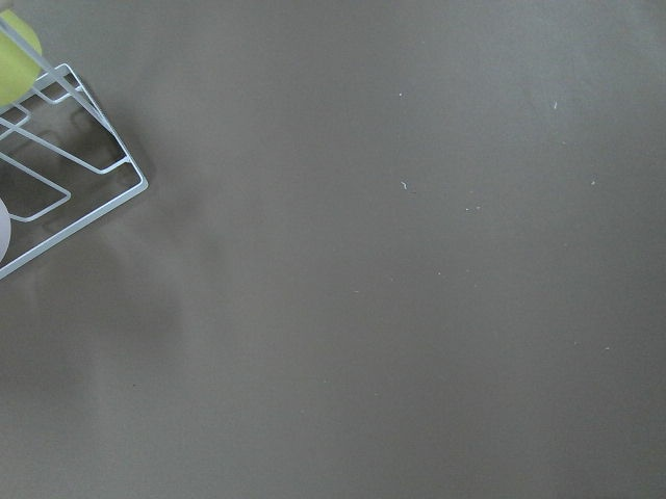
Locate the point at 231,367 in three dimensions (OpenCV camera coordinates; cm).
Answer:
(-8.5, 9.7, 40.6)

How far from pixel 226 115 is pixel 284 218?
4.30 inches

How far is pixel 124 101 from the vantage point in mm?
436

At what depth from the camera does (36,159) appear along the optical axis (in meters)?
0.42

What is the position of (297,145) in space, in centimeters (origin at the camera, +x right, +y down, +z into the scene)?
(-3.3, -9.7, 43.8)

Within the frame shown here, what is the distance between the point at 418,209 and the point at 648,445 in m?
0.28

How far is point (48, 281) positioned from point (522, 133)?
17.35 inches

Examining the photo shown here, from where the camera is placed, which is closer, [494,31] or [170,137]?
[170,137]

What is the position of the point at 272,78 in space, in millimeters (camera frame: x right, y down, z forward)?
(-57, -160, 446)

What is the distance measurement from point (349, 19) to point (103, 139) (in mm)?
252

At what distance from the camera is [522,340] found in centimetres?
42.1

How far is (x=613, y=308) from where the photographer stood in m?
0.43

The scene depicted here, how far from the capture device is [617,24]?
1.546 ft

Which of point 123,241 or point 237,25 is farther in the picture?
point 237,25

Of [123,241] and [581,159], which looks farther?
[581,159]

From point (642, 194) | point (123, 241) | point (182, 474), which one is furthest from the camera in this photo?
point (642, 194)

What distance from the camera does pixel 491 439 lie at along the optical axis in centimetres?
40.7

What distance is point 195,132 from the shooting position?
43.5 cm

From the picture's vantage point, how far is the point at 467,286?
0.43m

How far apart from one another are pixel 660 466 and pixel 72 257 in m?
0.53

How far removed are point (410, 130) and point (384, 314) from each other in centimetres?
17.0

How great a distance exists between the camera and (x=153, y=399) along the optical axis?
0.40 metres

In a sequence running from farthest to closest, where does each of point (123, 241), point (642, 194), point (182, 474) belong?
point (642, 194), point (123, 241), point (182, 474)
